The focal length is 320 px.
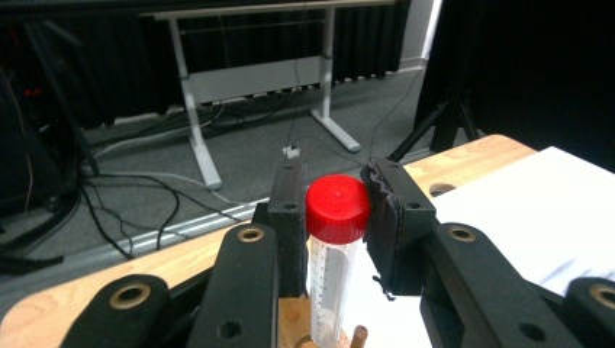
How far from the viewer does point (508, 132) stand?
125.4cm

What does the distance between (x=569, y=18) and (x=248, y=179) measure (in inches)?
50.52

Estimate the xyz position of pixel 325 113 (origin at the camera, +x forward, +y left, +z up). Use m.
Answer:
(1.855, -0.106, 0.357)

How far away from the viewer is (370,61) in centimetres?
241.0

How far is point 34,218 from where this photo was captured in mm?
1255

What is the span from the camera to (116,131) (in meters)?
1.818

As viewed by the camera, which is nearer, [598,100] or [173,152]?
[598,100]

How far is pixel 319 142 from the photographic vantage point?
1730mm

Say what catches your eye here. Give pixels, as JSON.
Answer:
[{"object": "red-capped tube", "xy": [334, 247]}]

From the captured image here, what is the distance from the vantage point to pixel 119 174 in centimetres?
149.0

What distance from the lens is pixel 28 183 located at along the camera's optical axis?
1.070 metres

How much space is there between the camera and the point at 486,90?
4.305 ft

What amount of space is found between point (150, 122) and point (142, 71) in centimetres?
29.3

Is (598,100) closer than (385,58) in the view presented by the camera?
Yes

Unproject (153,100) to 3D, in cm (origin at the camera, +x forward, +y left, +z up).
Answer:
(189.7, 93.4, 44.6)

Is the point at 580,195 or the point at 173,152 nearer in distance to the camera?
the point at 580,195

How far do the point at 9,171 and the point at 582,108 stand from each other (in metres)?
1.823

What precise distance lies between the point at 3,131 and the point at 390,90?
2.145 meters
